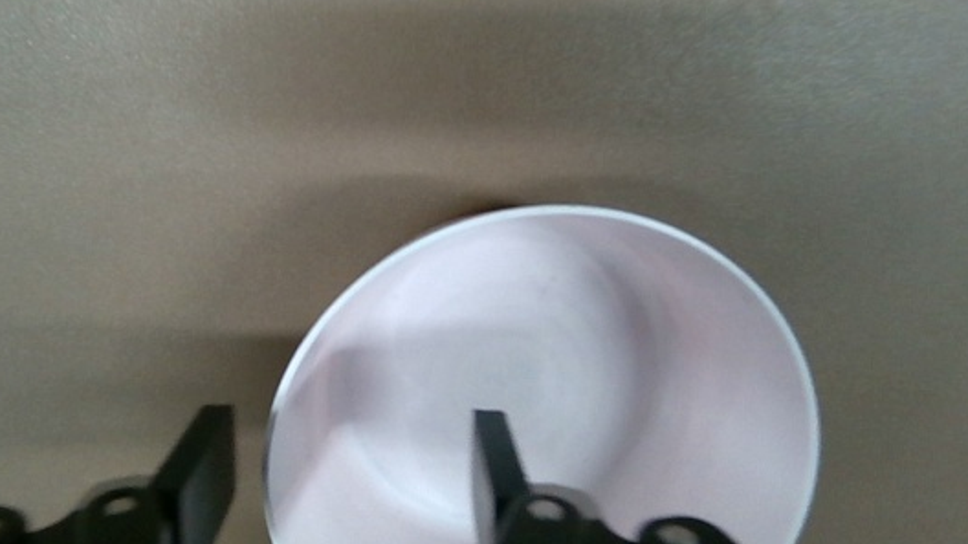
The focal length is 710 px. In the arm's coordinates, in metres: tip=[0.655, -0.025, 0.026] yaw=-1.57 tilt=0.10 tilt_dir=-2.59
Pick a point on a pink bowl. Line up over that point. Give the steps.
Pink bowl: at (593, 343)
Going straight down, the gripper lands at: (352, 418)
Gap right in the image: about 0.065 m
Gap up in the image: about 0.019 m
Image right, in the arm's axes = (cos(yaw), sin(yaw)) = (cos(-1.57), sin(-1.57)) = (0.001, -1.000)
Image up, in the arm's axes = (-sin(yaw), cos(yaw)) = (1.000, 0.001)
Move = gap right * image right + gap up * image up = 0.065 * (0.001, -1.000) + 0.019 * (1.000, 0.001) = (0.019, -0.065) m
Goal = tip + move = (0.655, -0.025) + (0.019, -0.065) = (0.674, -0.090) m
Length of the move = sqrt(0.019^2 + (-0.065)^2) = 0.068 m
Already lined up (within 0.02 m)? 0.068 >= 0.02, so no
